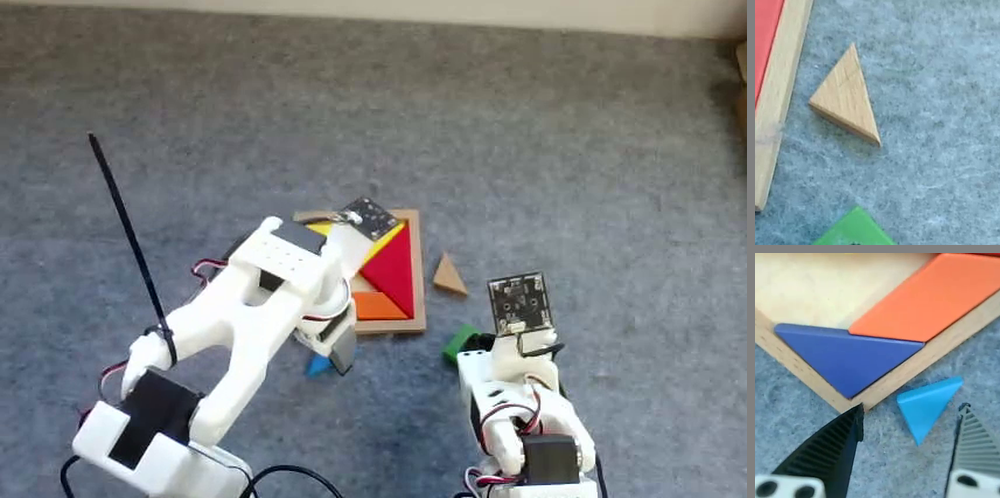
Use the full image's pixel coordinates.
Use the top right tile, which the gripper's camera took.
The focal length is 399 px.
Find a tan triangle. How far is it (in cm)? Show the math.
Pixel: (847, 97)
Edge pixels: (812, 108), (867, 93)
Size in the image = sqrt((867 - 812)**2 + (108 - 93)**2) = 57 px
Actual size ~ 2.3 cm
Distance from the camera = focal length * actual size / size in the image = 399 * 2.3 / 57 = 16.1 cm
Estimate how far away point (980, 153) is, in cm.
16.7
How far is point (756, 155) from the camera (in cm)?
15.1
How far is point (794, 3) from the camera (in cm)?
17.3
